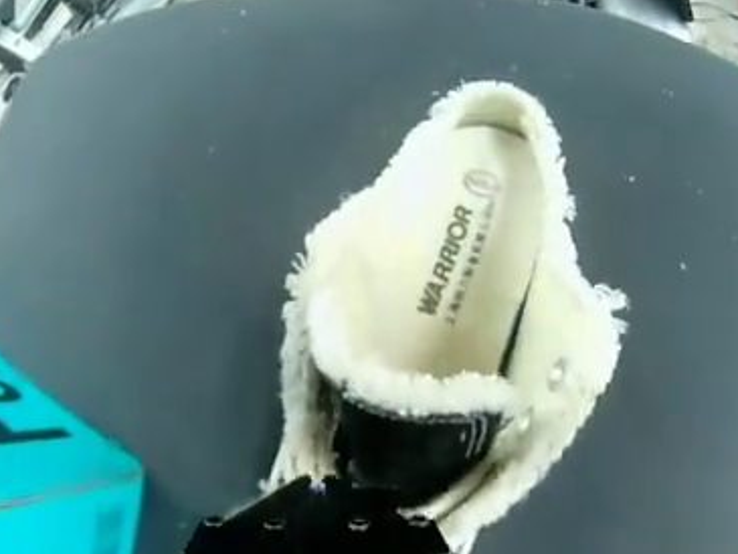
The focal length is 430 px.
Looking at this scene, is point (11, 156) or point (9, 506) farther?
point (11, 156)

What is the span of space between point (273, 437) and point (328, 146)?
16.6cm

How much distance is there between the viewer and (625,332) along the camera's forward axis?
183 mm

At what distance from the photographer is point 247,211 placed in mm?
243

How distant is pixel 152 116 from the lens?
28.4 cm

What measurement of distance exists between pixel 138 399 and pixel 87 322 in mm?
76

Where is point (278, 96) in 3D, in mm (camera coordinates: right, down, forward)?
(-56, -120, 258)

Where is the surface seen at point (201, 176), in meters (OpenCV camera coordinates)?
(-0.106, -0.067, 0.258)

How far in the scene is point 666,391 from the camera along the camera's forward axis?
172 millimetres

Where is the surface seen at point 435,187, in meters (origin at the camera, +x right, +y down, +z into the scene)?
(0.030, -0.040, 0.186)

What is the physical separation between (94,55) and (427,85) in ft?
1.159

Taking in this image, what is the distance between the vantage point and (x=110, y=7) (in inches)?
56.54

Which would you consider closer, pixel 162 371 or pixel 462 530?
pixel 462 530

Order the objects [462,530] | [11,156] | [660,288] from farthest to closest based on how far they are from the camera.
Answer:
1. [11,156]
2. [660,288]
3. [462,530]

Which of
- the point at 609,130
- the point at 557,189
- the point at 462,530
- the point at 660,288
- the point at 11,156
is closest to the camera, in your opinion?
the point at 462,530

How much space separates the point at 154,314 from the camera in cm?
24.4

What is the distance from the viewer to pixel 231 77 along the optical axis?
27.2 centimetres

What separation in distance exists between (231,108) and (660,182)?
26.9 cm

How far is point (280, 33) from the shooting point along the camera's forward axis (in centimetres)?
27.2

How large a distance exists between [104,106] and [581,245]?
0.380 meters

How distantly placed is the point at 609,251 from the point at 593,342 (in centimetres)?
11.2

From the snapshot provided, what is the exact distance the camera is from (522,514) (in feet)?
0.575

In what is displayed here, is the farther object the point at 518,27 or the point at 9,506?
the point at 518,27
